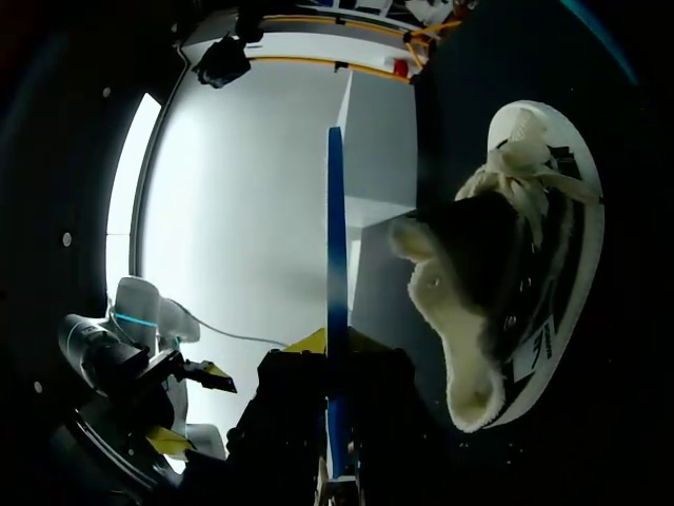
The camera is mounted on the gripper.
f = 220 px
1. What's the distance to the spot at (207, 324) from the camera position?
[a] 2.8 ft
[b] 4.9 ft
b
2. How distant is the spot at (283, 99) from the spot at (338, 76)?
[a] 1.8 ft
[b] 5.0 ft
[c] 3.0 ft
a
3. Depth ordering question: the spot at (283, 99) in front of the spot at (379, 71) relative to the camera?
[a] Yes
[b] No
b
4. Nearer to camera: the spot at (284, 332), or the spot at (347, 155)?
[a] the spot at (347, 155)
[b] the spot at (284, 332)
a
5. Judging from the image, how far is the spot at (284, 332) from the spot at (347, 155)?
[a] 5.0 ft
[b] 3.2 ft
a
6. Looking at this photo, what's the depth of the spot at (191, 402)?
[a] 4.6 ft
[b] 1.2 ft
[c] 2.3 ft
a
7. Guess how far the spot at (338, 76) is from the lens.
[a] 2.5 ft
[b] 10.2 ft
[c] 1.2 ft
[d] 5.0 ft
d
